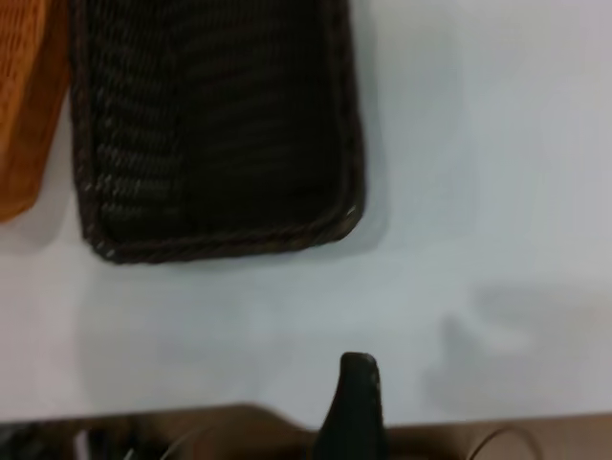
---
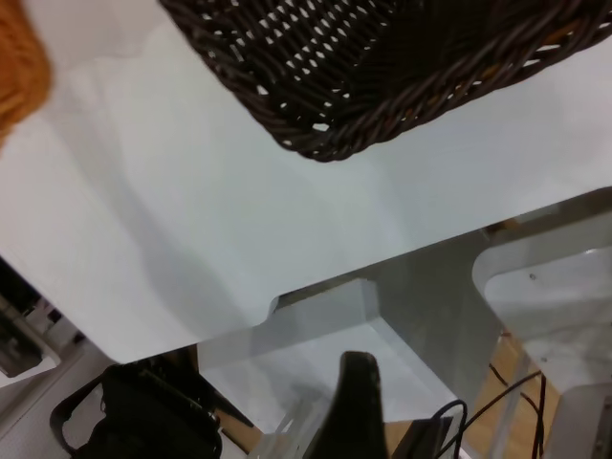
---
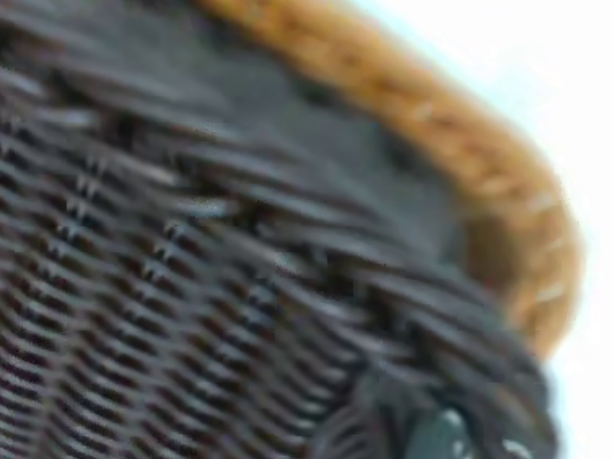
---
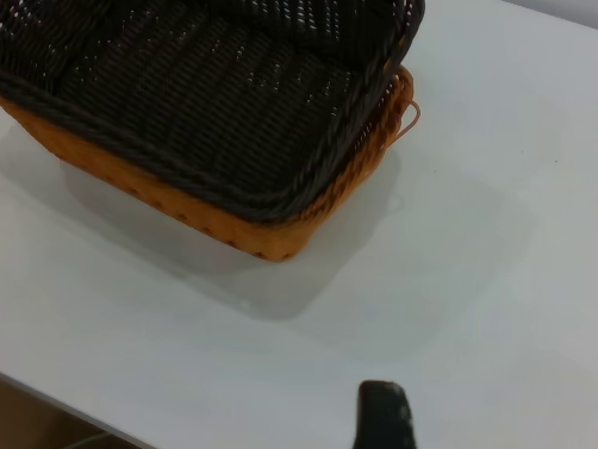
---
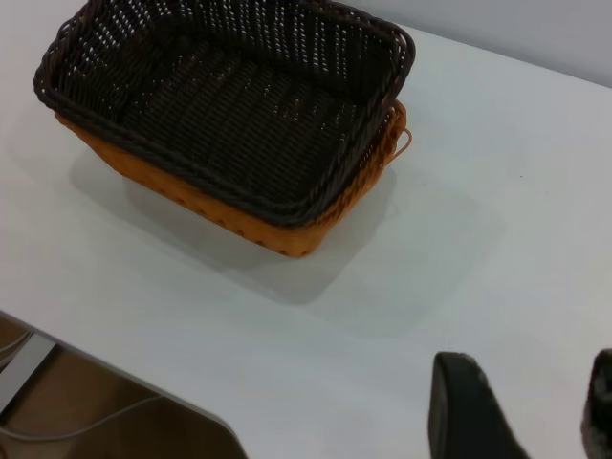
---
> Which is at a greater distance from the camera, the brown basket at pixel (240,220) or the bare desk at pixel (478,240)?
Of the brown basket at pixel (240,220) and the bare desk at pixel (478,240), the one with the larger depth is the bare desk.
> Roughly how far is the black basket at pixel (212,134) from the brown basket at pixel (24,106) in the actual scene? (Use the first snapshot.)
Between the black basket at pixel (212,134) and the brown basket at pixel (24,106), the distance is 14.9 cm.
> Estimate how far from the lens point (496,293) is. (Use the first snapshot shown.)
Point (496,293) is at a depth of 42.9 cm.
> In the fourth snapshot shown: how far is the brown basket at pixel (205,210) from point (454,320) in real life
The straight-line distance between point (454,320) and the brown basket at pixel (205,210) is 20.1 cm.
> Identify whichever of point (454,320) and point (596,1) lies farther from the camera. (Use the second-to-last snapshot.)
Given point (454,320) and point (596,1), the farther one from the lens is point (596,1).
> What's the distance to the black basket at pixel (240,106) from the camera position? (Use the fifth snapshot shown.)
The camera sees the black basket at pixel (240,106) at a depth of 59.1 cm.
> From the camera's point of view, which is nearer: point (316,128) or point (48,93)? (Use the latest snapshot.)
Weighing point (316,128) against point (48,93) for camera distance, the nearer is point (48,93).
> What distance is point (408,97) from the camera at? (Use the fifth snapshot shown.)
Seen from the camera, point (408,97) lies at a depth of 68.4 cm.
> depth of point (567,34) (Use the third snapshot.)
Judging by eye, point (567,34) is 30.9 cm from the camera.
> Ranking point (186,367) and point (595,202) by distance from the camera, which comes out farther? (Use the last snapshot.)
Of point (186,367) and point (595,202), the one sitting further away is point (595,202).
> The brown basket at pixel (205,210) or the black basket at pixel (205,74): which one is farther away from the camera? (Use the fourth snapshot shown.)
Seen from the camera, of the brown basket at pixel (205,210) and the black basket at pixel (205,74) the further one is the black basket.
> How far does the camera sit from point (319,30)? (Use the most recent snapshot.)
The distance between the camera and point (319,30) comes out to 52.9 cm.
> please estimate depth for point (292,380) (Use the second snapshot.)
Along the camera's viewing axis, point (292,380) is 76.7 cm out.
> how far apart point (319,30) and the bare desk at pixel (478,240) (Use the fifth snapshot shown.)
The real-world distance between point (319,30) and the bare desk at pixel (478,240) is approximately 25.1 cm.
